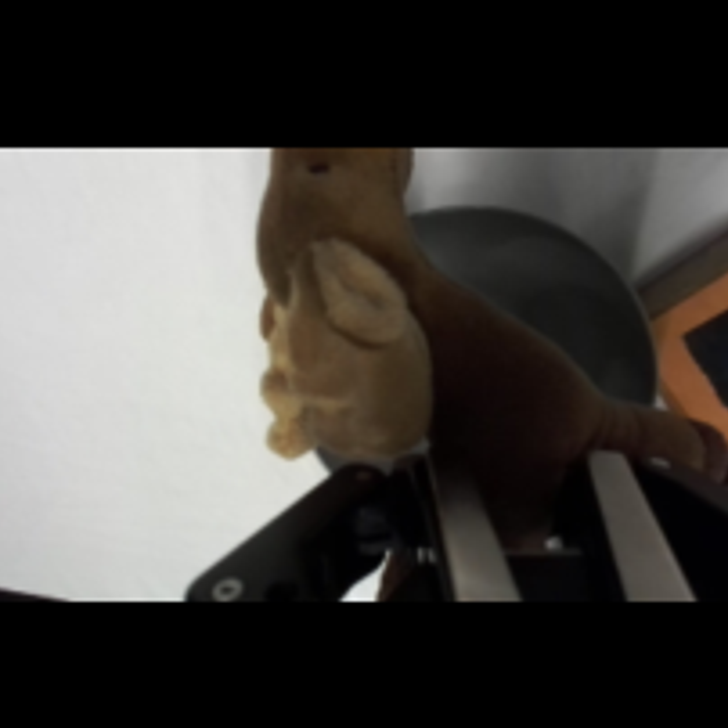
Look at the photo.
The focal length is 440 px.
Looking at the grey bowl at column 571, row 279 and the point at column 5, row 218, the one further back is the point at column 5, row 218.
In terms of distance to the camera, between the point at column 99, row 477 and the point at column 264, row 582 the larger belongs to the point at column 99, row 477.
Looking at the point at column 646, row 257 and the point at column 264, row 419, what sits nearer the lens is the point at column 646, row 257.
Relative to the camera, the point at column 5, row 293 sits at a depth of 12.9 inches.
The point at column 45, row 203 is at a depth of 11.7 inches.
